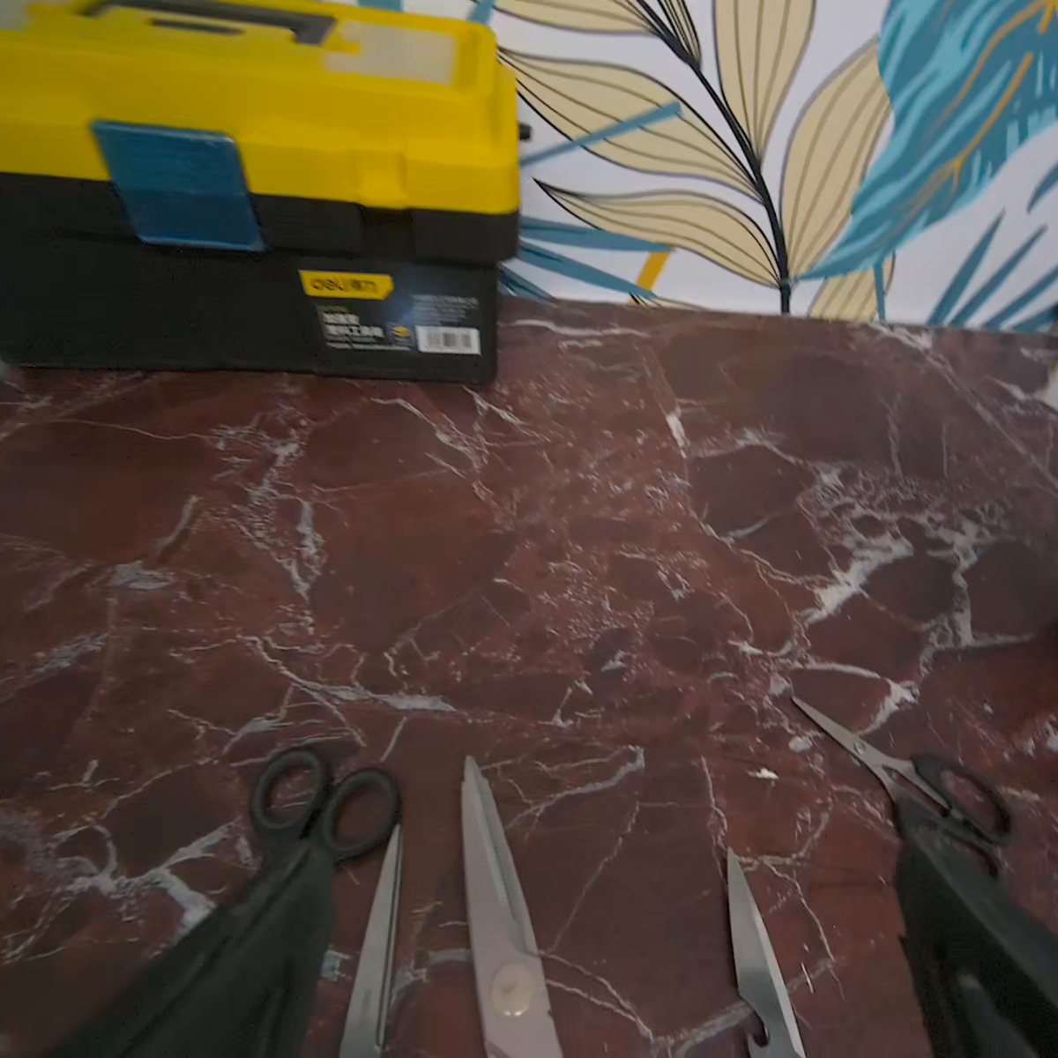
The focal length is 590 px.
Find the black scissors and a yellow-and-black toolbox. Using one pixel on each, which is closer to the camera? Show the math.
Black scissors: pixel (299, 824), depth ≈ 25.2 cm
Yellow-and-black toolbox: pixel (169, 182), depth ≈ 31.4 cm
Compare the depths: 25.2 < 31.4
Answer: black scissors
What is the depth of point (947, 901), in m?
0.08
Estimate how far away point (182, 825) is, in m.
0.25
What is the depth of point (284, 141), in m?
0.31
